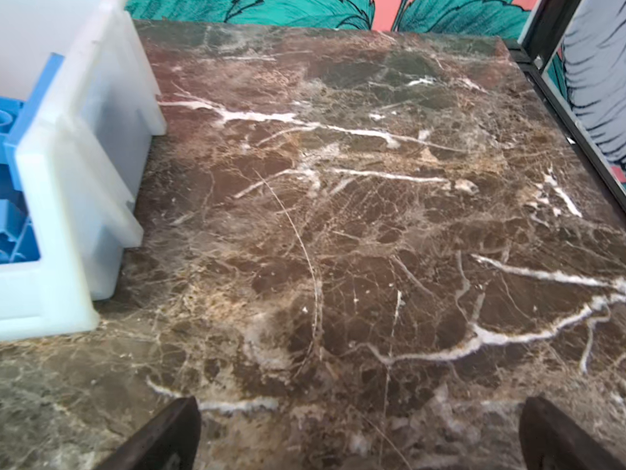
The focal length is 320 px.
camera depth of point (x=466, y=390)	148 mm
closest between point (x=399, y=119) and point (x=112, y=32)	point (x=112, y=32)
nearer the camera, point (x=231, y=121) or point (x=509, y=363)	point (x=509, y=363)
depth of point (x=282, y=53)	315 mm
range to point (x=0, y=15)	210 mm
